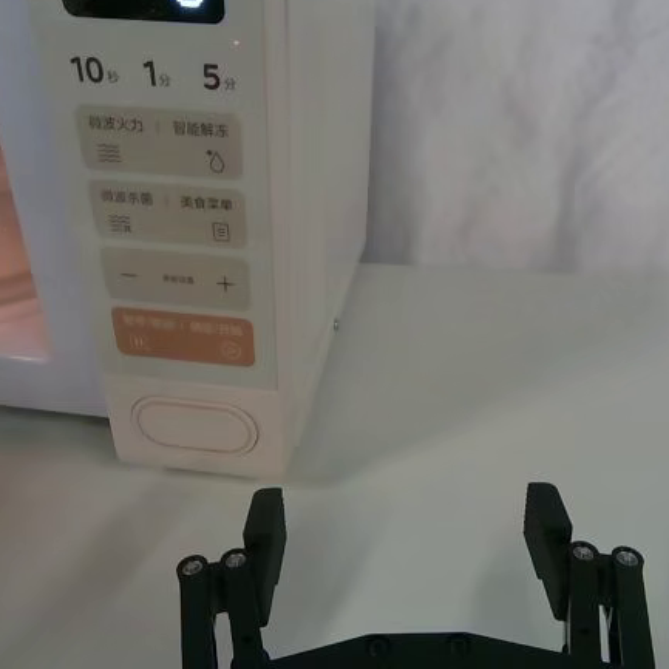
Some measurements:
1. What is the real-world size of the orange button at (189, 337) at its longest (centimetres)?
5.8 cm
